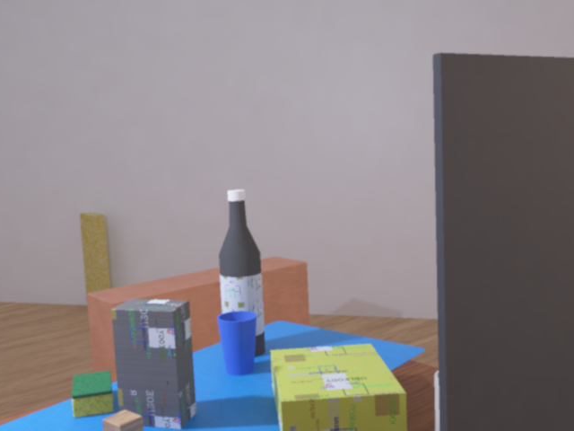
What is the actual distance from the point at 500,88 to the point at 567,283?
195 millimetres

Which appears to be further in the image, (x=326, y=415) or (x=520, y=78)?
(x=326, y=415)

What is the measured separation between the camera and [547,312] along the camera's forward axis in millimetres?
576

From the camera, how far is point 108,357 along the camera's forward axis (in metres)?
2.02

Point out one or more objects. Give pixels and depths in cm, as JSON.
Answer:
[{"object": "sponge", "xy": [91, 394], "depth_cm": 92.2}, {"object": "box", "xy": [155, 361], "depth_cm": 86.8}, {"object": "bottle", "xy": [241, 268], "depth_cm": 112.8}]

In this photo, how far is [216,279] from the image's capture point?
2231 millimetres

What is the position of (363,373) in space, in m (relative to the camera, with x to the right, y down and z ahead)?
(0.107, 0.220, 0.896)

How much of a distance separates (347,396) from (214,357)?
1.316 ft

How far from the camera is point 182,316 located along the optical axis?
88.2 cm

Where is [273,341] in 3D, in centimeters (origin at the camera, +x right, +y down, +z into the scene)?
(-2.6, 24.5, 124.0)

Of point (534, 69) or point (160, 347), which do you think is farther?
point (160, 347)

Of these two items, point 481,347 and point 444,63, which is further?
point 481,347

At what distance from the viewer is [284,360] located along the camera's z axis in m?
0.96

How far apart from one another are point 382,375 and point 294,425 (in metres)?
0.15

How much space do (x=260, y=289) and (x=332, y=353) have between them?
8.82 inches

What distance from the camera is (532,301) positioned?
563 mm

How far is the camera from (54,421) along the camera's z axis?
0.91 metres

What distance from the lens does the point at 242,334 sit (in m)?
1.05
